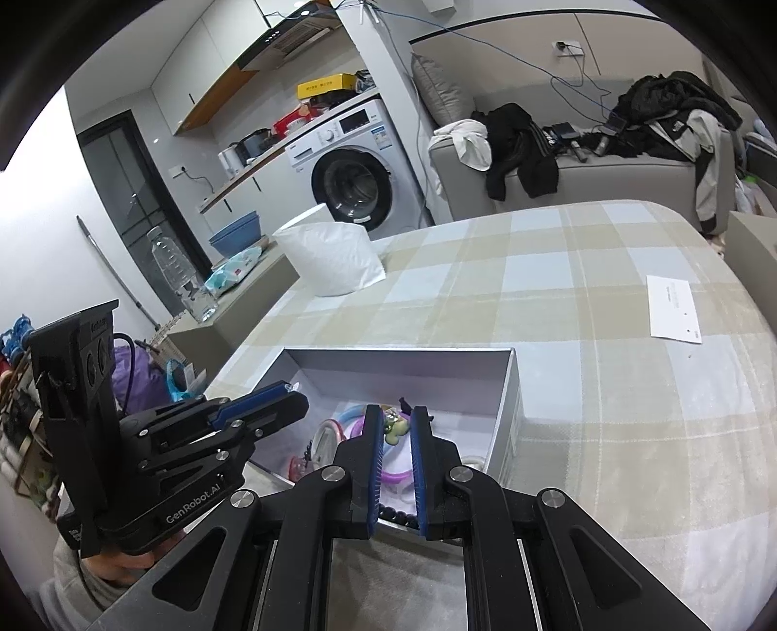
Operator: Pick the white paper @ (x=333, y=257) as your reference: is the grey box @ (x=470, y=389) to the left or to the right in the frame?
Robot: right
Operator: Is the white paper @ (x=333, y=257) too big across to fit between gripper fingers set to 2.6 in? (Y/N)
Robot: Y
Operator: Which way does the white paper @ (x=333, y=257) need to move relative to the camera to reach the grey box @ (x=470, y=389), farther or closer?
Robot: closer
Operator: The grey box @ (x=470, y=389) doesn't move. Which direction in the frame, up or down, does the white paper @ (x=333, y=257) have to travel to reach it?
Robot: down
